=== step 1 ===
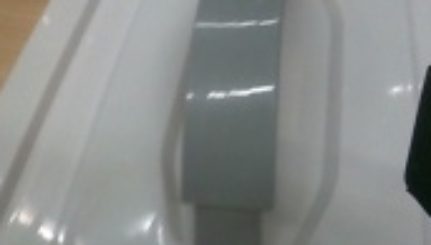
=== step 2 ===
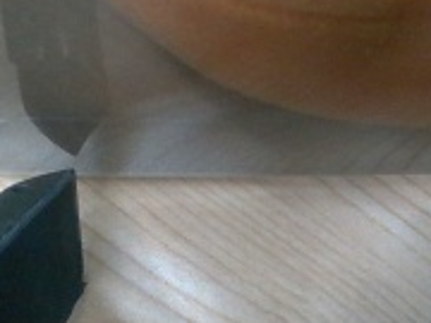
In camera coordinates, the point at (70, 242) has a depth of 0.085 metres.
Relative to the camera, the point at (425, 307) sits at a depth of 0.097 metres.
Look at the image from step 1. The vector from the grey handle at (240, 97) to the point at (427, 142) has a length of 0.063 metres.
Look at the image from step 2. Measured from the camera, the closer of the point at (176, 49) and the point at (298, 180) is the point at (176, 49).
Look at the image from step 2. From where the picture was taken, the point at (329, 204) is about 0.104 metres away.
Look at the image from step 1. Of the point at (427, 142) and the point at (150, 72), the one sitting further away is the point at (150, 72).
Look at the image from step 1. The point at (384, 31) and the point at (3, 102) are 0.146 metres apart.
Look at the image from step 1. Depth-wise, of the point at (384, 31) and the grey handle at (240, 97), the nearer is the grey handle at (240, 97).
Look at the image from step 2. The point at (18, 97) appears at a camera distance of 0.087 metres.
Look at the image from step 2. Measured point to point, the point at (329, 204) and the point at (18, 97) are 0.061 metres apart.
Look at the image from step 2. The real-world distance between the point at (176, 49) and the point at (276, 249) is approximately 0.048 metres.
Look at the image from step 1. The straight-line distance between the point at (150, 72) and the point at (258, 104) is 0.067 metres.
